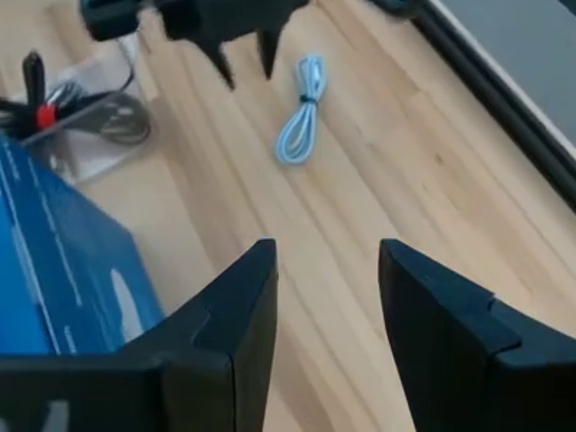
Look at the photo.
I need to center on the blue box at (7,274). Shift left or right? Looks like left.
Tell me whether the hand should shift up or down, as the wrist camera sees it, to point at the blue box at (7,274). Nudge it down.
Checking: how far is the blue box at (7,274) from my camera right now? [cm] Roughly 18.8 cm.
